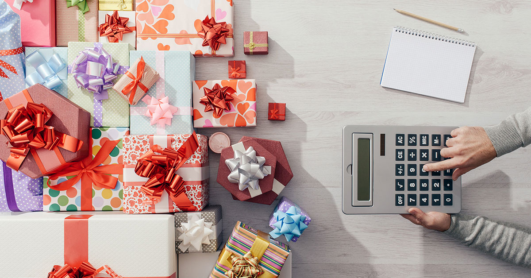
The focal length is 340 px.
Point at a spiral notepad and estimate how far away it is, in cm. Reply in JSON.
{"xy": [428, 64], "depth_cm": 92.3}
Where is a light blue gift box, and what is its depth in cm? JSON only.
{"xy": [170, 87], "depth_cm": 84.7}
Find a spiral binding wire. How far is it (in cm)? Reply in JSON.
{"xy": [432, 36], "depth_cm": 92.2}
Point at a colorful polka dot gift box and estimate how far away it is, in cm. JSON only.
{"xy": [90, 176], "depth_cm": 82.8}
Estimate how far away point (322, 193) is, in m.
0.934
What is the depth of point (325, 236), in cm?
93.5
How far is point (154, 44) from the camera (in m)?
0.870
